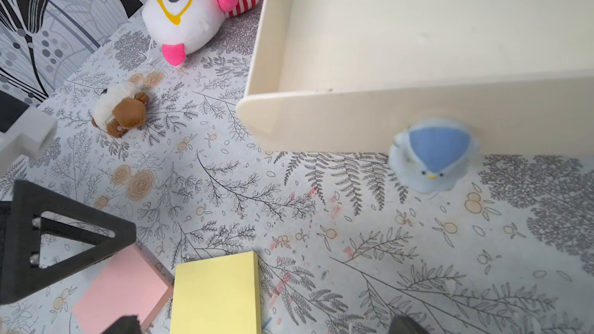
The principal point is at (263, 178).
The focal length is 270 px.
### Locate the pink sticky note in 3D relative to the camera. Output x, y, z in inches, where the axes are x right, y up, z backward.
[-5.0, -3.8, -10.0]

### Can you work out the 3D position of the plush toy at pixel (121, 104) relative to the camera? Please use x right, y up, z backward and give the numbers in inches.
[-7.7, 3.7, -14.3]

